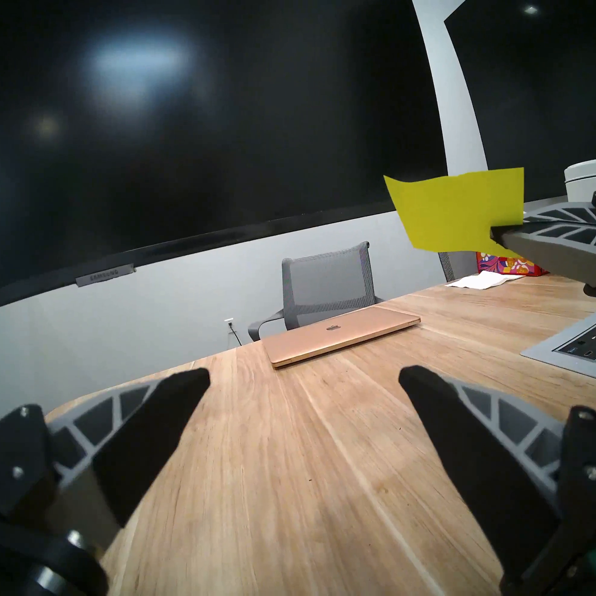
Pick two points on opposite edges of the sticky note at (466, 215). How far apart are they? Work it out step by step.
Real size ~ 7.0 cm
Endpoints: (401, 220), (523, 212)
Size in pixels = sqrt((523 - 401)**2 + (220 - 212)**2) = 122 px
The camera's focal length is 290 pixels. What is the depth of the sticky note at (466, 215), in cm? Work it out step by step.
Distance from the camera = focal length * real size / size in pixels = 290 * 7.0 / 122 = 16.6 cm
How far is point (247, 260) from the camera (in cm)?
250.2
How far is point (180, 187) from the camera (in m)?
0.235
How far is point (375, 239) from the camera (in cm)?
272.2
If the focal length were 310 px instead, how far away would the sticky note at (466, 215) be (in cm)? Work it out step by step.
Distance from the camera = focal length * real size / size in pixels = 310 * 7.0 / 122 = 17.8 cm
